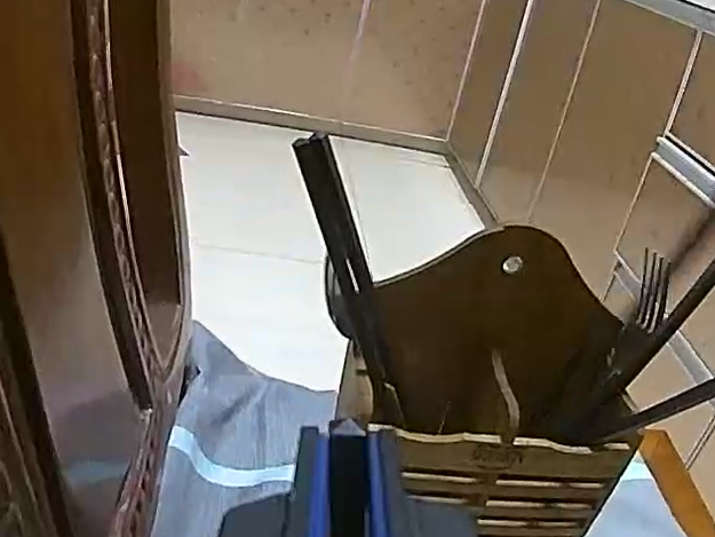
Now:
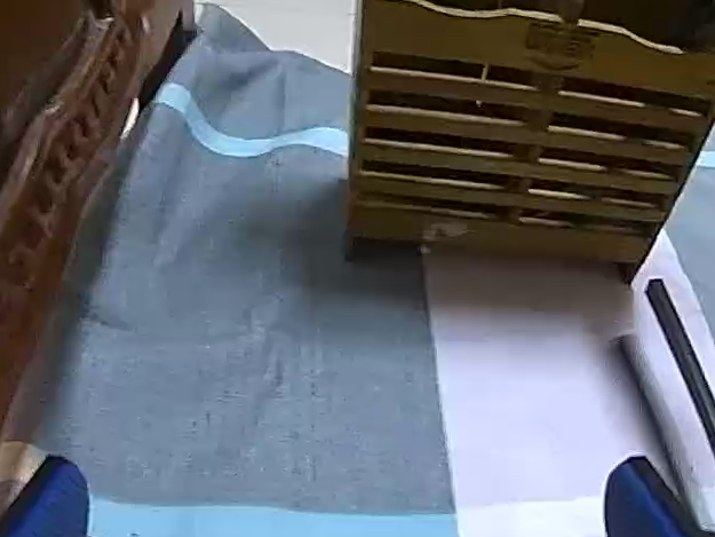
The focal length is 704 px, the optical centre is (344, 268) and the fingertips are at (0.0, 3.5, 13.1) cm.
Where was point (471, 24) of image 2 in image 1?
[433, 446]
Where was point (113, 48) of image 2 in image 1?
[152, 434]
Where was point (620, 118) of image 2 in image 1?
[540, 494]
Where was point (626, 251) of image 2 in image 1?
out of view
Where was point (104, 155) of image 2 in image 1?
[150, 521]
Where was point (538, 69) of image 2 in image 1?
[479, 470]
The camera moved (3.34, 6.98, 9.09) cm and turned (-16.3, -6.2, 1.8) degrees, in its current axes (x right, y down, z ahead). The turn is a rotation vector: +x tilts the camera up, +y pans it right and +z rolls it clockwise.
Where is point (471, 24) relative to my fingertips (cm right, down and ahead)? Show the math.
Match in image 1: (433, 446)
Lens distortion: too large to triangulate
Depth ≈ 21.9 cm
Right of the camera ≈ 4.2 cm
Down from the camera ≈ -8.0 cm
From the fingertips = (right, down, depth) - fingertips = (4.2, -8.0, 21.9) - (0.0, 3.5, 13.1) = (4.2, -11.5, 8.8) cm
Is that point where the fingertips would close? no
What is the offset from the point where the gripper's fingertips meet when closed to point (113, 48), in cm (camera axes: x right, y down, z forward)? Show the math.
Match in image 1: (152, 434)
Lens distortion: too large to triangulate
Depth ≈ 25.0 cm
Right of the camera ≈ -8.8 cm
Down from the camera ≈ -8.4 cm
From the fingertips = (right, down, depth) - fingertips = (-8.8, -8.4, 25.0) - (0.0, 3.5, 13.1) = (-8.8, -11.9, 11.9) cm
Is that point where the fingertips would close? no
